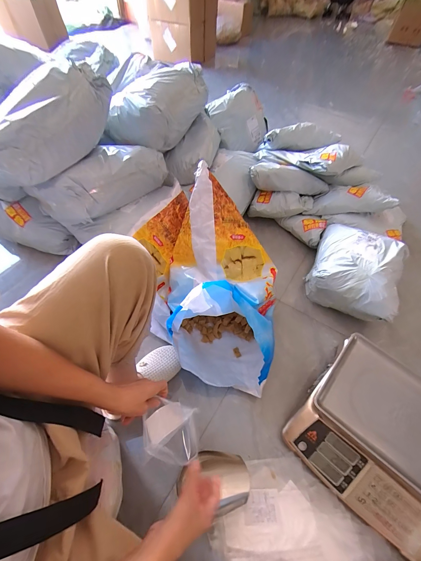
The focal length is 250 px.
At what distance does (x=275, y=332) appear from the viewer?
0.790m

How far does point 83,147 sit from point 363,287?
0.869m

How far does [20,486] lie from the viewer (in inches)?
11.09

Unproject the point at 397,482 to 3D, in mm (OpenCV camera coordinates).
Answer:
(390, 421, 521)

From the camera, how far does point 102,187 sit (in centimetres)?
72.8

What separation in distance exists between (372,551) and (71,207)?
106.1 cm

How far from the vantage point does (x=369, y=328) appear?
2.610 ft

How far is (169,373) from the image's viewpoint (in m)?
0.688

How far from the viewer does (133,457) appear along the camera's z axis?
0.592 meters

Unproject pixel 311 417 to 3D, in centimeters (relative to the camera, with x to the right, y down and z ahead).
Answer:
(23.9, 32.4, 59.1)

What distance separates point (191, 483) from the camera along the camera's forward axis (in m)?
0.378

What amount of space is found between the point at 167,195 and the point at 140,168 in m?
0.115

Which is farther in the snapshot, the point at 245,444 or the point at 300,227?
the point at 300,227

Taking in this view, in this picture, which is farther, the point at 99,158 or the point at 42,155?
the point at 99,158

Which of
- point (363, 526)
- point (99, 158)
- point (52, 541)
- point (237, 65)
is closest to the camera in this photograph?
point (52, 541)

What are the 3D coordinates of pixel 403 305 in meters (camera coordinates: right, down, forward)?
(0.636, 0.083, 0.825)

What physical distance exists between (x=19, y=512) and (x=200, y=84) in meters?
1.075

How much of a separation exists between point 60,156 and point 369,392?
0.973 m

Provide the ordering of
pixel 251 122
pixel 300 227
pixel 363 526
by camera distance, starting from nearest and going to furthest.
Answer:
1. pixel 363 526
2. pixel 300 227
3. pixel 251 122

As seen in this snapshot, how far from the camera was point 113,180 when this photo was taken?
0.734m

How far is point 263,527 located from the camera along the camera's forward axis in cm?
52.7

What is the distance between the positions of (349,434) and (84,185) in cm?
90.6

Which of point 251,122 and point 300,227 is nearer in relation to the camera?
point 300,227
